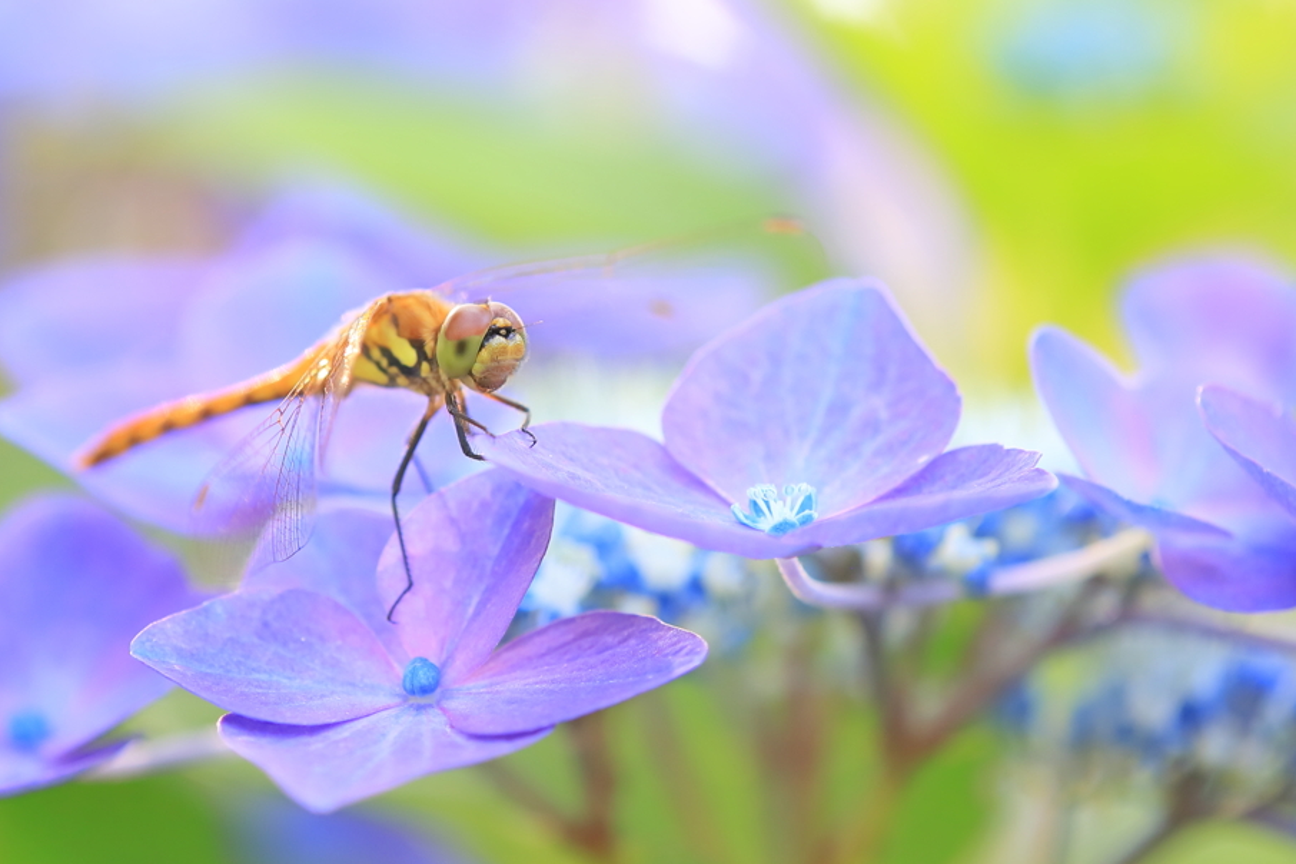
1. Pixel (465, 366) is how far from the camera? (in inches)
5.2 inches.
2. How do pixel (1157, 713) and the small blue floret at (778, 508) compare, which is closer to the camera?
The small blue floret at (778, 508).
3. Which has the larger depth value, pixel (824, 352) or pixel (630, 338)?
Pixel (630, 338).
4. please estimate depth for the dragonfly
(in inches)
5.3 inches.
